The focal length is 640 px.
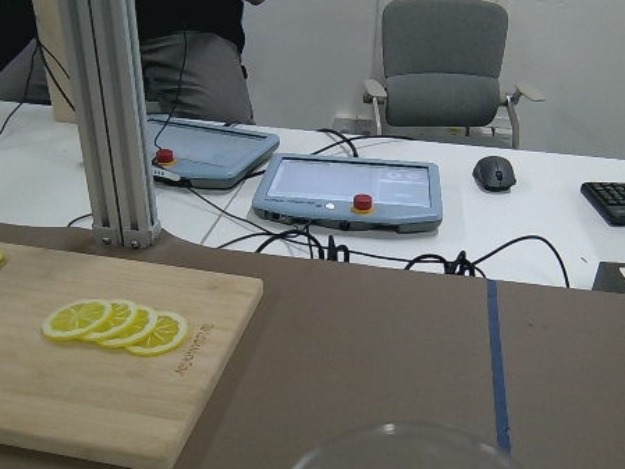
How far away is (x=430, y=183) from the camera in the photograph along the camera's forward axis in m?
1.082

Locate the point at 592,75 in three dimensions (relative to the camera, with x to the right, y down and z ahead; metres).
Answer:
(1.049, -0.595, 2.394)

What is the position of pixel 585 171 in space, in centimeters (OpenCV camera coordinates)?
(52.7, -12.1, 122.6)

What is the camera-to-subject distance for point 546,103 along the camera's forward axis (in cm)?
246.9

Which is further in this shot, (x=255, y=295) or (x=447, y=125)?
(x=447, y=125)

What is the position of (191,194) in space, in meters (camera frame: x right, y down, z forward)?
(-0.202, -0.067, 1.094)

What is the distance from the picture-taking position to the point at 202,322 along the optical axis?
1.902ft

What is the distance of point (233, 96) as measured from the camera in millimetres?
1509

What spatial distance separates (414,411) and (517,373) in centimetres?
10.8

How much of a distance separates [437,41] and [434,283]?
1.739m

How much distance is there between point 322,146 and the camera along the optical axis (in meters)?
1.264

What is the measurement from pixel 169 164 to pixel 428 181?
44.0 cm

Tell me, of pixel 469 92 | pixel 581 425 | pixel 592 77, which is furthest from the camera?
pixel 592 77

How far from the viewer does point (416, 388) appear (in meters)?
0.533

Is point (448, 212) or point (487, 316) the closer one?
point (487, 316)

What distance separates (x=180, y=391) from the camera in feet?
1.641

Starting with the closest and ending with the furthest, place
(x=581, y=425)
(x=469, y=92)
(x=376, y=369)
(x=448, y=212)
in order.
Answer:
(x=581, y=425) → (x=376, y=369) → (x=448, y=212) → (x=469, y=92)

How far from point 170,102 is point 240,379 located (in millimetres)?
1118

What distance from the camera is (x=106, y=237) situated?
710 millimetres

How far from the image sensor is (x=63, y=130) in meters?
1.341

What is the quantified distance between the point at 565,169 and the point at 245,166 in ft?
2.015

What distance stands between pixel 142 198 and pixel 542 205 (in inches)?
27.59

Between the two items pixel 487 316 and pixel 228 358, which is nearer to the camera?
pixel 228 358
